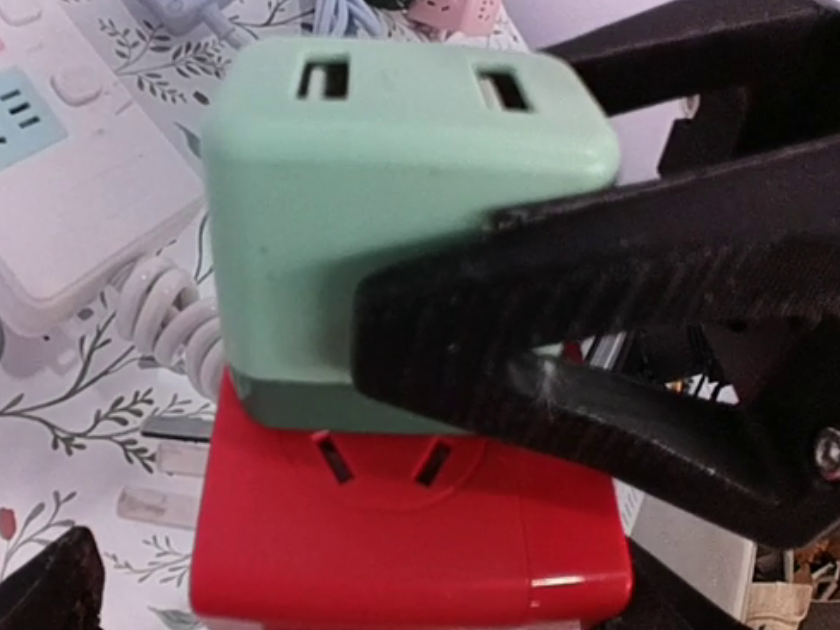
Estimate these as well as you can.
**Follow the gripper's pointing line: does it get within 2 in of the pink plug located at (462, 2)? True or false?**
false

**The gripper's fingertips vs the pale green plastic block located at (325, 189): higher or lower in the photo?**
In the photo, the gripper's fingertips appear lower than the pale green plastic block located at (325, 189).

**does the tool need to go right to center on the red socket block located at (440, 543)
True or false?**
true

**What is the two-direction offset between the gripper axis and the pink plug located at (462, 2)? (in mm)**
Go 94 mm to the right and 100 mm up.

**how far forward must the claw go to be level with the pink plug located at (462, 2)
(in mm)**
Estimated 414 mm.

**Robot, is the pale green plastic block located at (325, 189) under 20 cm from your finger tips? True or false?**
true

